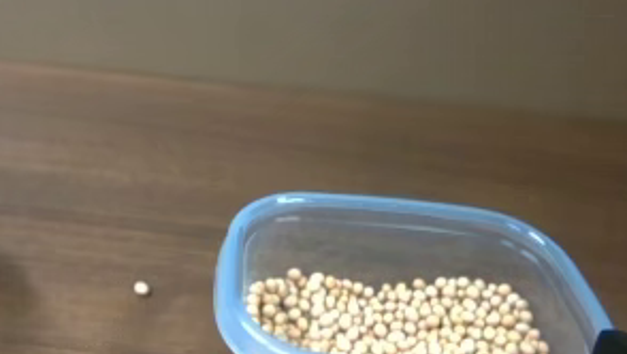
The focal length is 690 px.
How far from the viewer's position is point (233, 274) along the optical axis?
0.290m

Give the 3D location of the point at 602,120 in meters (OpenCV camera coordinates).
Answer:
(0.268, -0.055, 0.669)

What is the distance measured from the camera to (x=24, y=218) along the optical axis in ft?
1.351

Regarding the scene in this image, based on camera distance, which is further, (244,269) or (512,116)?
(512,116)

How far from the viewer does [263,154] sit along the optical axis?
0.523 metres

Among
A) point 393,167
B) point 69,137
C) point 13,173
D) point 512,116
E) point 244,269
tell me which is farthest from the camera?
point 512,116

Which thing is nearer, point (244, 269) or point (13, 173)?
point (244, 269)

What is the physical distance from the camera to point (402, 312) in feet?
1.142

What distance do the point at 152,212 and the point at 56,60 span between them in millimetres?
247

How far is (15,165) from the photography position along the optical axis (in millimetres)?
458

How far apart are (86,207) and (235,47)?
0.236 meters

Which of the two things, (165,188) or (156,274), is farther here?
(165,188)

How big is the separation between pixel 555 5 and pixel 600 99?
10.8cm

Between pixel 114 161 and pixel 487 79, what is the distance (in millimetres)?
350

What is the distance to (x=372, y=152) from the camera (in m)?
0.548

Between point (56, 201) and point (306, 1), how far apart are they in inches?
11.04

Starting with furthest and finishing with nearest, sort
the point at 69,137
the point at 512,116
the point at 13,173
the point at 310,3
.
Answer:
the point at 512,116, the point at 310,3, the point at 69,137, the point at 13,173

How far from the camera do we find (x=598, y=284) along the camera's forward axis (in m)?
0.447

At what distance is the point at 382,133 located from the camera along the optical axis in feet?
1.905

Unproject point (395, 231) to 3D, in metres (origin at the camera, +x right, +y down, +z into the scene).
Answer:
(0.040, 0.026, 0.353)

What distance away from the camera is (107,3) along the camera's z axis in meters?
0.578

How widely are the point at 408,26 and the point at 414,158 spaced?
0.437ft

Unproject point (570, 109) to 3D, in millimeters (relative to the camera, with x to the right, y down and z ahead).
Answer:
(239, -65, 668)
